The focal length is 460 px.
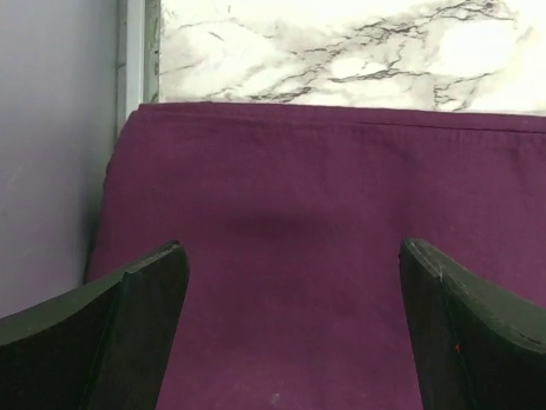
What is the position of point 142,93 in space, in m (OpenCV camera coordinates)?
(-0.072, -0.062, 0.261)

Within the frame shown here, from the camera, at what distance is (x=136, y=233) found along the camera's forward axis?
0.246 m

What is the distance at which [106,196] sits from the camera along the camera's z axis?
248 mm

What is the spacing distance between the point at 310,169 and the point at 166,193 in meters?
0.075

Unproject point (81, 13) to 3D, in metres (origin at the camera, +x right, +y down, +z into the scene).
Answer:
(-0.095, -0.096, 0.237)

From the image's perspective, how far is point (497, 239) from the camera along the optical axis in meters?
0.211

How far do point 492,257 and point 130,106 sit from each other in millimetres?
207

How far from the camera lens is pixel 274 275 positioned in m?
0.234

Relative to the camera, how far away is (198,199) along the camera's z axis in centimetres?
23.8

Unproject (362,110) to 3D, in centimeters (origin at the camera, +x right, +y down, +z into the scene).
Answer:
(4.3, -4.6, 22.0)

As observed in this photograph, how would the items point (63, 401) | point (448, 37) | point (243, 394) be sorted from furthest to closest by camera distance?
point (243, 394)
point (448, 37)
point (63, 401)

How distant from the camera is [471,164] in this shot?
21.1 cm

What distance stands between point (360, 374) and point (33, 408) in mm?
183

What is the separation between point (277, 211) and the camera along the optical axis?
231 mm

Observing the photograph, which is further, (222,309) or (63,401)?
(222,309)

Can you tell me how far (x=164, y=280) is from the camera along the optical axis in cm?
13.0

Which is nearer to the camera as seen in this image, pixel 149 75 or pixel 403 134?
pixel 403 134

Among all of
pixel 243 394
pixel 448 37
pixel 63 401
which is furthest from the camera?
pixel 243 394

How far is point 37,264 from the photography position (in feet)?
0.720

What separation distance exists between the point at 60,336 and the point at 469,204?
18.6cm

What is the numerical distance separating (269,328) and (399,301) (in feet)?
0.218

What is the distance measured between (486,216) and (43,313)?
0.189 meters

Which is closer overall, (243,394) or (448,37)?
(448,37)
